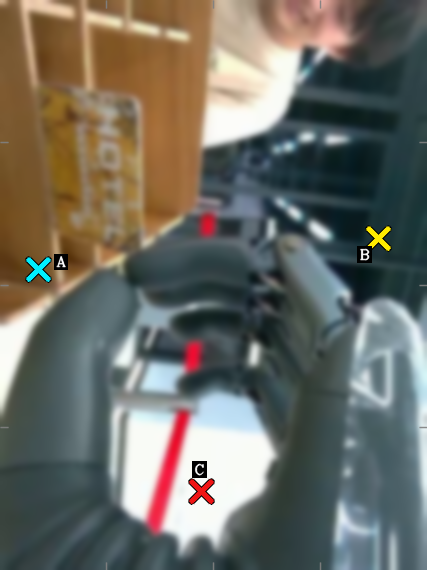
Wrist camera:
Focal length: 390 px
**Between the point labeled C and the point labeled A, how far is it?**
About 350.4 centimeters apart.

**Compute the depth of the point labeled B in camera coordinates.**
It's about 343.9 centimeters away.

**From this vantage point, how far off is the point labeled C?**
321.3 centimeters or so.

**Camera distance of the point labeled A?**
That's 15.7 centimeters.

